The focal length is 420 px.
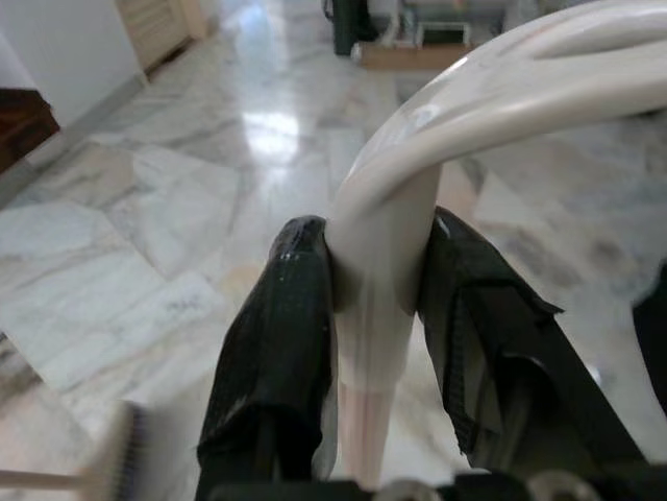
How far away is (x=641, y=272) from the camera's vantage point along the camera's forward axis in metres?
1.00

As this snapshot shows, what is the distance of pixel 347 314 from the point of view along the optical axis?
0.298 feet

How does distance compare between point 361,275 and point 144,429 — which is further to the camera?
point 144,429

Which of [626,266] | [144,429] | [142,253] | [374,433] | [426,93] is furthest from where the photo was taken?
[142,253]

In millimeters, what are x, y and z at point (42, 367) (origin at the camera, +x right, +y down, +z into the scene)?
(-677, 280, 974)

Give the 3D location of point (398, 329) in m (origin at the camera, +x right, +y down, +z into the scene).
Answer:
(0.015, 0.019, 0.096)

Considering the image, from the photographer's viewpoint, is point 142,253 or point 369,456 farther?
point 142,253

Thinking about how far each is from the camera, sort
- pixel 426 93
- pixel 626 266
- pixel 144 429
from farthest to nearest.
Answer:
pixel 626 266, pixel 144 429, pixel 426 93

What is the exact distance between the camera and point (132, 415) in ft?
2.82

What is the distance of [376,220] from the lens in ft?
0.24

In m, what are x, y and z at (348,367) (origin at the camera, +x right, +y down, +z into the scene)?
(0.004, 0.030, 0.106)

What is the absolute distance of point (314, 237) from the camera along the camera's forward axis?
8.1cm

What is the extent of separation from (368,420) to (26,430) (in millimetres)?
1047

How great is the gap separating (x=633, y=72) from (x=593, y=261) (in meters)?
1.15

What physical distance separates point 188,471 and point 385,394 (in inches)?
32.79

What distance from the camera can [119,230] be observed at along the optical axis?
1.31 metres

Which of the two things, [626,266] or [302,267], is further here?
[626,266]

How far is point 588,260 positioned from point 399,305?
3.737 ft

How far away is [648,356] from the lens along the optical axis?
847 millimetres

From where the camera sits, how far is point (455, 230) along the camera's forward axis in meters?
0.08

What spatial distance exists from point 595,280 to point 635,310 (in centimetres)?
10.8

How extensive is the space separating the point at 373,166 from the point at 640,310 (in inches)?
42.04

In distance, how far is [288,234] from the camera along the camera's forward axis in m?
0.09
